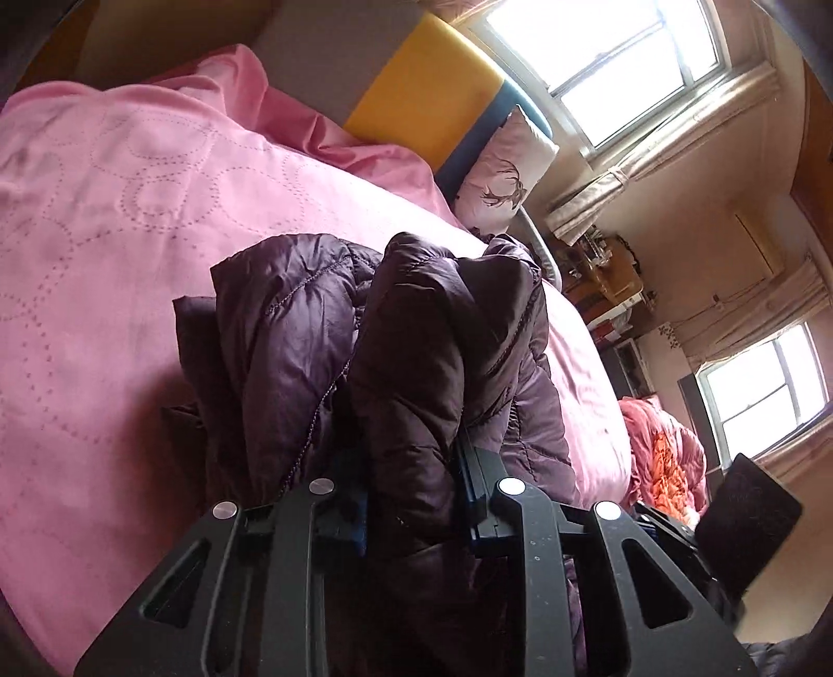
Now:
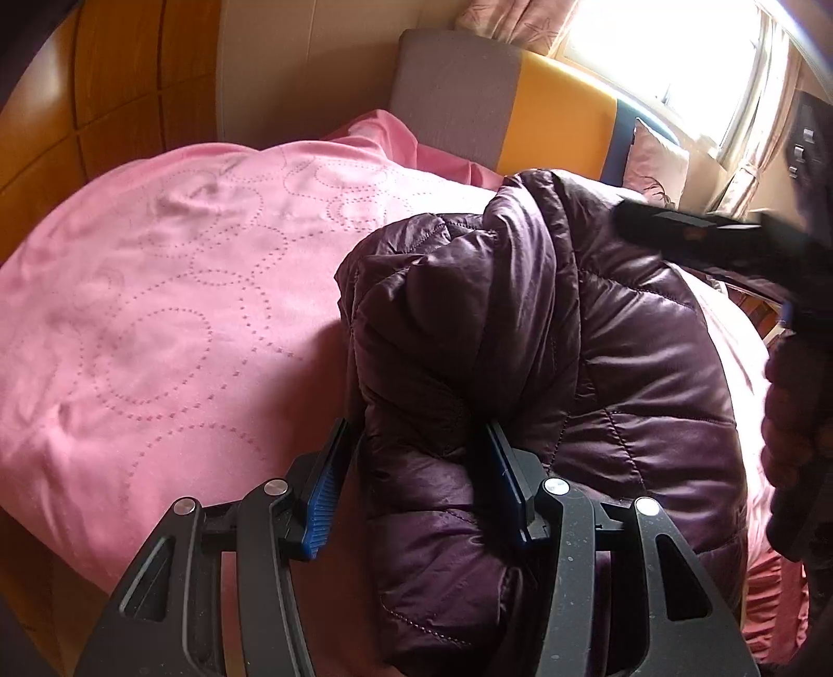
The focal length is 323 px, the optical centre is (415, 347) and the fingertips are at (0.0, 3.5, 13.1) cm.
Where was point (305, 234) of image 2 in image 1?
[92, 235]
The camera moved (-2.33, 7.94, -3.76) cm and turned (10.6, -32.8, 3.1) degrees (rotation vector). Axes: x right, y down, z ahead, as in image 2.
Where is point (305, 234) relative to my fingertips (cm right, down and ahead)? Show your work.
Match in image 1: (92, 235)
Lens distortion: too large to triangulate
Estimated depth: about 31.1 cm
Right of the camera: about -11.6 cm
Down from the camera: about -11.9 cm
From the fingertips = (right, down, depth) - fingertips = (-11.6, -11.9, 31.1) - (0.0, 3.5, 13.1) = (-11.6, -15.4, 18.0) cm
Between the fingers? no
